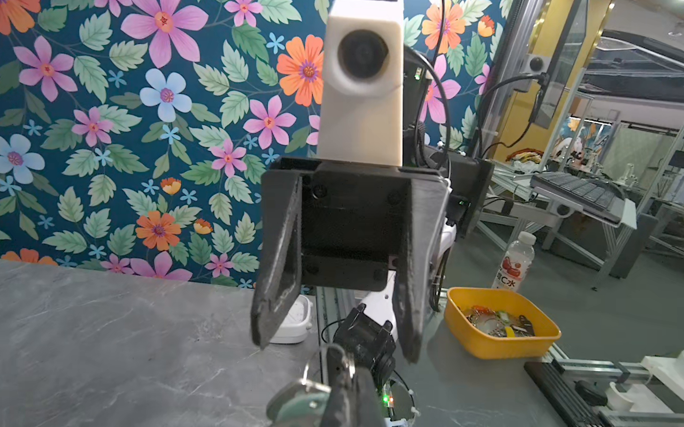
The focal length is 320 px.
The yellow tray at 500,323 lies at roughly 29 in from the camera.
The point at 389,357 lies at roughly 17 in from the camera.
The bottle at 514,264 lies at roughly 33 in from the camera.
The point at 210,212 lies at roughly 28 in from the camera.
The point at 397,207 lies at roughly 7 in from the camera.
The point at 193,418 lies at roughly 17 in from the camera.
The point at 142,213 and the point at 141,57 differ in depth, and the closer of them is the point at 141,57.
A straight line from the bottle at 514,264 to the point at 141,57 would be 37 in long.
